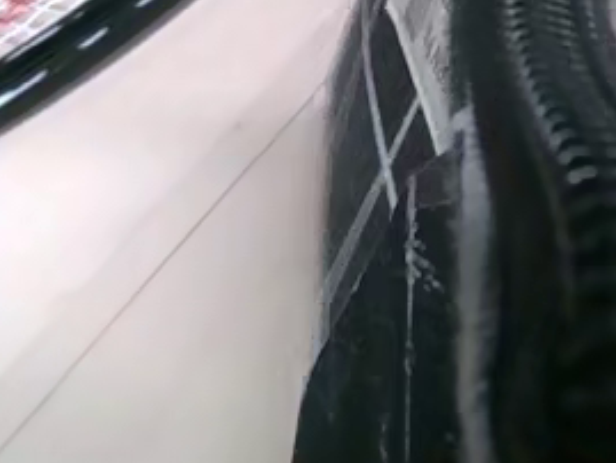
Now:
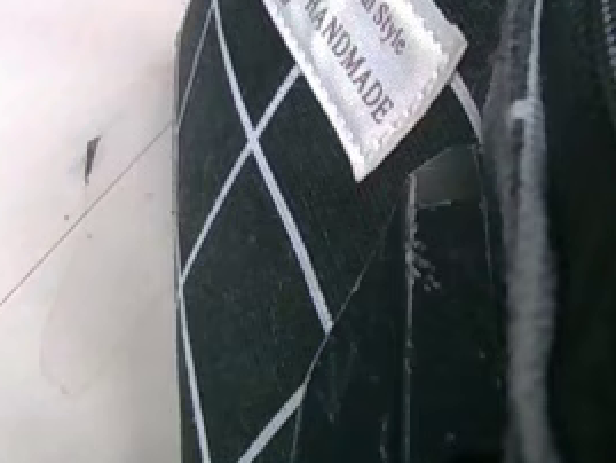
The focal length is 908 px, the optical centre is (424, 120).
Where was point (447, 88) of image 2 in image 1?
out of view
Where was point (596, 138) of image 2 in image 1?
on the gripper
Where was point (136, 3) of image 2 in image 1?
out of view
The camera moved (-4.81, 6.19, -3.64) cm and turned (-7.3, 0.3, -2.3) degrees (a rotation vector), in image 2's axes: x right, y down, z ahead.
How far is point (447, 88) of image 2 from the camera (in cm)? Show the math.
Match in image 1: out of view, so can't triangulate
Depth by eye ≈ 11.4 cm
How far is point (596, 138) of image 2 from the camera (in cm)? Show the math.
Match in image 1: it moves with the camera, so can't triangulate
Depth by eye ≈ 6.4 cm
